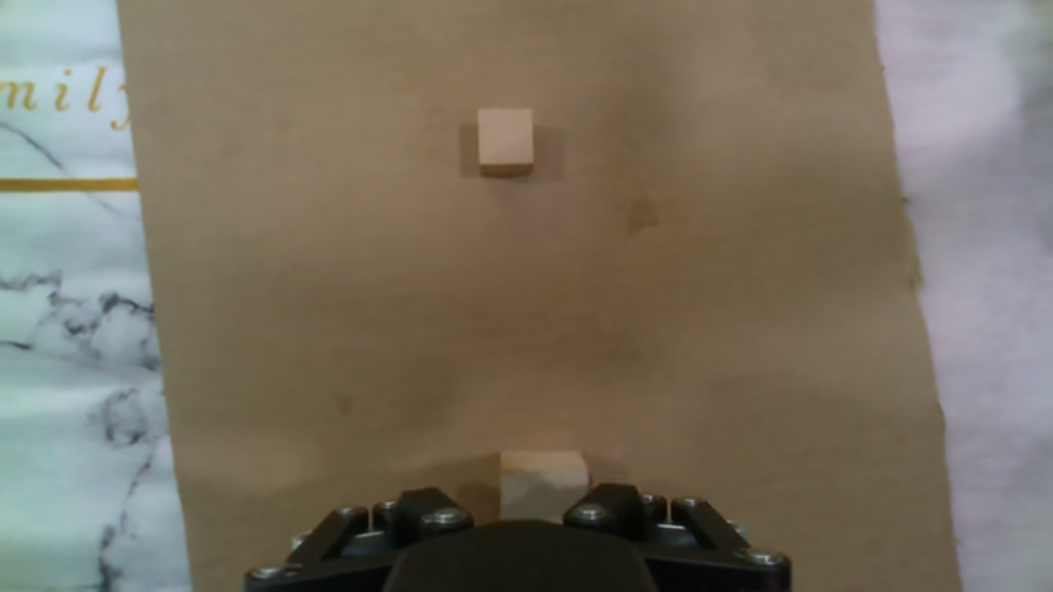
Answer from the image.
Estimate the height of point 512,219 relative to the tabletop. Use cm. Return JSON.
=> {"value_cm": 0.0}
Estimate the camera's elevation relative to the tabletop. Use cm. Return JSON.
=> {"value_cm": 28.4}
